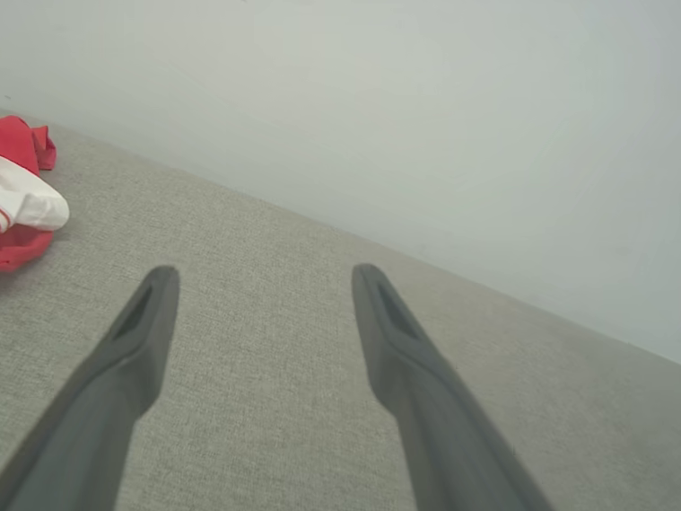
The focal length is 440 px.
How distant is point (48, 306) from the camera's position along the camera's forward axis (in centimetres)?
23.1

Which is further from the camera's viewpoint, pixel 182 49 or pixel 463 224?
pixel 463 224

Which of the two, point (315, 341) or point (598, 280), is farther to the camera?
point (598, 280)

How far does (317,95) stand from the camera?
564 millimetres

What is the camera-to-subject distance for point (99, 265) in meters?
0.272

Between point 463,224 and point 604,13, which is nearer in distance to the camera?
point 604,13

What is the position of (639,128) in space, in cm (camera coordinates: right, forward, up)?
(38.4, 61.1, 16.4)

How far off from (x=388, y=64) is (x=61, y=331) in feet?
1.568

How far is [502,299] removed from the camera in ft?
1.672

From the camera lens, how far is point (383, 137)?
1.965 feet

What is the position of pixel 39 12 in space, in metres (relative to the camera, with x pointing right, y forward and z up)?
(-0.373, 0.490, 0.305)

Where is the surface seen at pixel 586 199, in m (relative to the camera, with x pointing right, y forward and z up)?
(0.341, 0.661, 0.078)

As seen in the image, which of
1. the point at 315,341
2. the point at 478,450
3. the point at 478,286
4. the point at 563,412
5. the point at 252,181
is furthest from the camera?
the point at 252,181

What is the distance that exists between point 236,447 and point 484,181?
1.727 ft

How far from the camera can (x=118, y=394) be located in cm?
7.0

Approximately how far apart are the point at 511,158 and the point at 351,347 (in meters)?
0.422

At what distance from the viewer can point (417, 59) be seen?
55.0 cm

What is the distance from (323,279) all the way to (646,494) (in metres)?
0.283

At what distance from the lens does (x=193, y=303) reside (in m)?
0.283

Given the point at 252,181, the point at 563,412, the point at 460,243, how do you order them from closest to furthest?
the point at 563,412
the point at 252,181
the point at 460,243

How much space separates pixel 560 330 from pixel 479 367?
0.620 feet

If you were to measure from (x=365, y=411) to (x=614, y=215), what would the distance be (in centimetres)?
56.7

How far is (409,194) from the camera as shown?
0.644m
